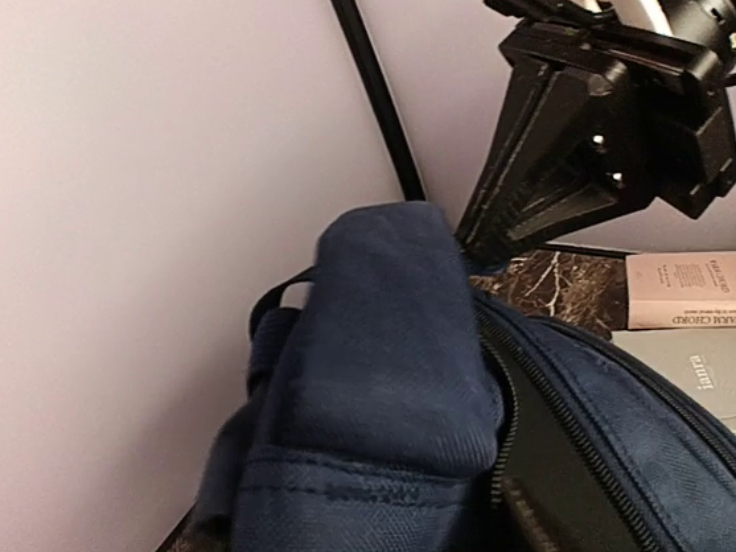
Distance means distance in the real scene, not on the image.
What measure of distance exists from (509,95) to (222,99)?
0.52 metres

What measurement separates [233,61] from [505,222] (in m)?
0.56

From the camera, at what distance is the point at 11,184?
0.38 m

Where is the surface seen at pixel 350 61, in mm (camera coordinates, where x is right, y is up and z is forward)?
(-32, 387, 757)

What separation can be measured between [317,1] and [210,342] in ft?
1.91

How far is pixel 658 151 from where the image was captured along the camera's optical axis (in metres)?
0.14

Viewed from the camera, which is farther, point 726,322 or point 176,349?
point 176,349

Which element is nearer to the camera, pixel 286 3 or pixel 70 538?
pixel 70 538

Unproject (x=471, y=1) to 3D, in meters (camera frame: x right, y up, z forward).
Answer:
(0.158, 0.419, 0.596)

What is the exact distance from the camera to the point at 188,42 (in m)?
0.51

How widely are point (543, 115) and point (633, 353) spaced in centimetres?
42.1

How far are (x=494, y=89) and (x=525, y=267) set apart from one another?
303mm

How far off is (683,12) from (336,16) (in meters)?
0.71

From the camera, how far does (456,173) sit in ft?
2.79

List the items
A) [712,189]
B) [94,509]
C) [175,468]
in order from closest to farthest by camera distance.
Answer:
[712,189]
[94,509]
[175,468]

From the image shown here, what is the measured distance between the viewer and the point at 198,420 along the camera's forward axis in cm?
60.4

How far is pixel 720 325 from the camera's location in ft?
1.44

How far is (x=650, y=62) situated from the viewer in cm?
11.2

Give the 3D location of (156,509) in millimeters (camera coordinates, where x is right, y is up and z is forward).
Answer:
(-307, -340, 551)

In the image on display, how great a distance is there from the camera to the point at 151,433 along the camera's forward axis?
54.4cm

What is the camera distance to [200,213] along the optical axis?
0.57m

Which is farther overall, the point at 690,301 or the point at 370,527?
the point at 690,301

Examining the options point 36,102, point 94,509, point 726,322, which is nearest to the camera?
point 36,102
